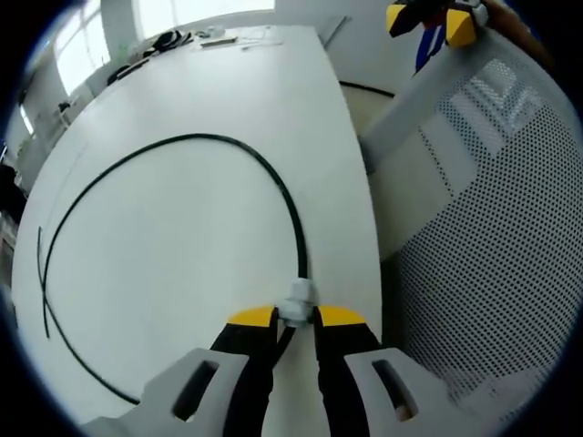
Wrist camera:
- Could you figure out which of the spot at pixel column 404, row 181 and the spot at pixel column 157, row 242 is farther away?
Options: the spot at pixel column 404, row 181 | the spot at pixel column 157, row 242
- the spot at pixel column 404, row 181
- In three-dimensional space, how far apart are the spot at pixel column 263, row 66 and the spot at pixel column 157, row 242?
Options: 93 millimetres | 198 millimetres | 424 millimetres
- 424 millimetres
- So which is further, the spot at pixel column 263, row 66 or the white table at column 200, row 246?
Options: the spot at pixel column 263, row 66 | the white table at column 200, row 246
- the spot at pixel column 263, row 66
